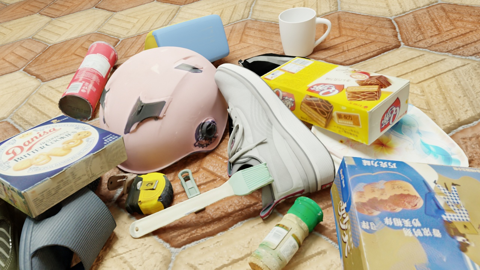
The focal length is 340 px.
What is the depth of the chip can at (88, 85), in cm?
79.0
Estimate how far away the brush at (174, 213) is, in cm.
47.1
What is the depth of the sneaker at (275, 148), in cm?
52.6
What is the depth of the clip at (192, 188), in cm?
52.4
